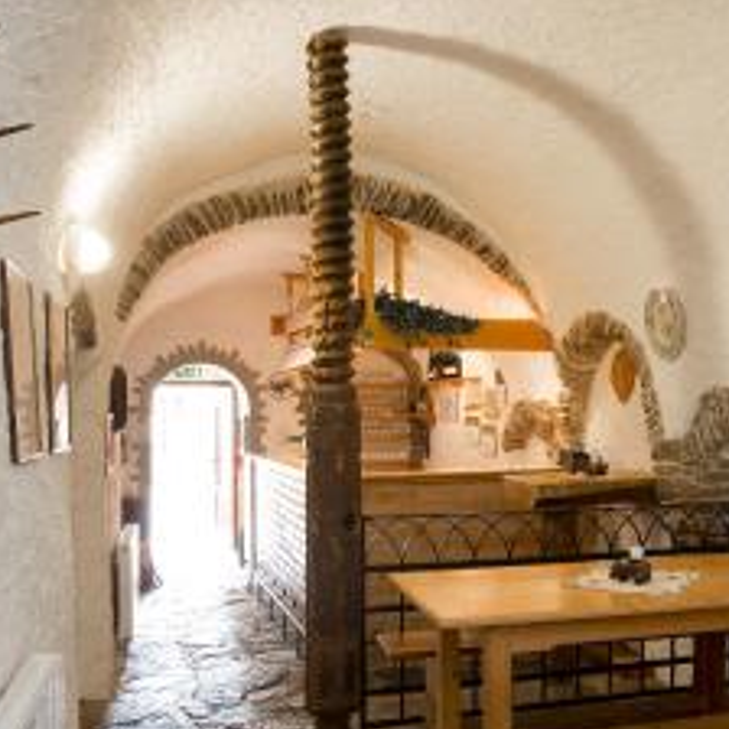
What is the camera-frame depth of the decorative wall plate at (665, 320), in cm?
511.7
